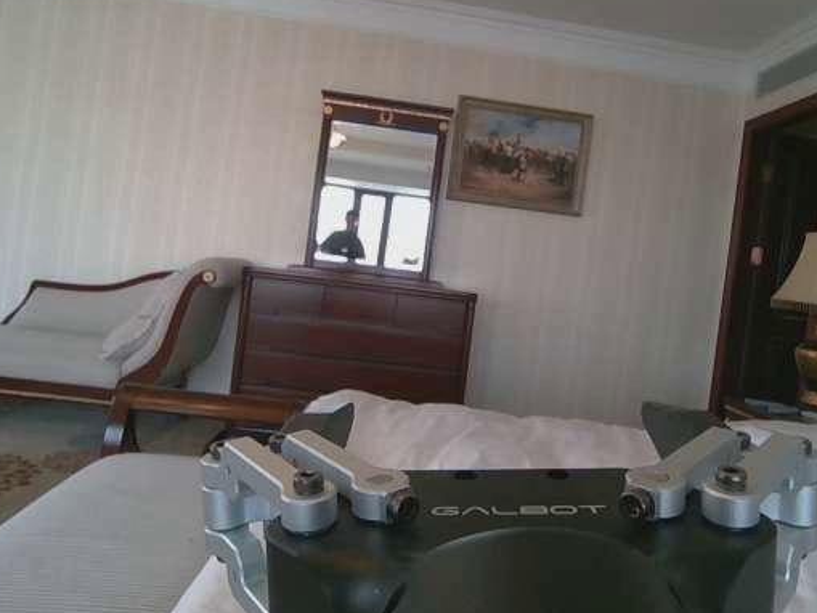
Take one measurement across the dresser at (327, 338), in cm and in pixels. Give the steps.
Real size ~ 113.3 cm
Opposite edges: (238, 328), (467, 356)
Size in the image = sqrt((467 - 238)**2 + (356 - 328)**2) = 231 px
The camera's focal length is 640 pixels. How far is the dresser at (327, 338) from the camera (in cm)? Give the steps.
Distance = focal length * real size / size in the image = 640 * 113.3 / 231 = 313.9 cm
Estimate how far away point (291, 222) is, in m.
3.56
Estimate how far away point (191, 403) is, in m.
1.63
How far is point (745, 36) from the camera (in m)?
3.57
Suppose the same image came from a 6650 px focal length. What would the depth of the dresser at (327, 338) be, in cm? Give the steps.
Distance = focal length * real size / size in the image = 6650 * 113.3 / 231 = 3261.7 cm
